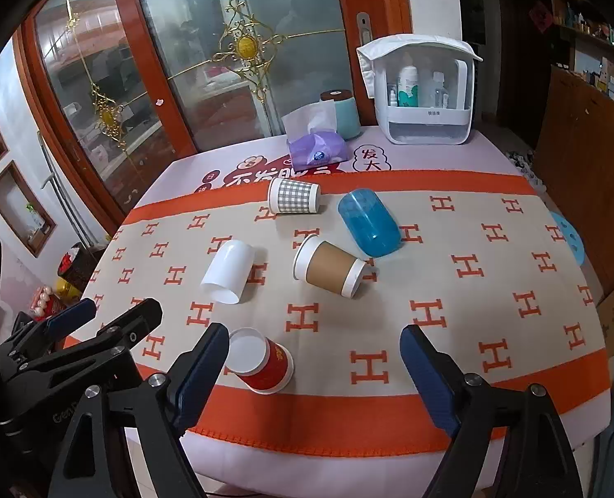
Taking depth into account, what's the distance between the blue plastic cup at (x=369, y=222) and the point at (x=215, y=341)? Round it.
About 32cm
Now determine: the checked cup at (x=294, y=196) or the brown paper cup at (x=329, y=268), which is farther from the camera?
The checked cup
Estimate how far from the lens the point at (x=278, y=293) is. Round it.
About 39cm
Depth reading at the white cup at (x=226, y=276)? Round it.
About 36cm
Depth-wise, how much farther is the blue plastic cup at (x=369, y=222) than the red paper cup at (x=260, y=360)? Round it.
About 13cm
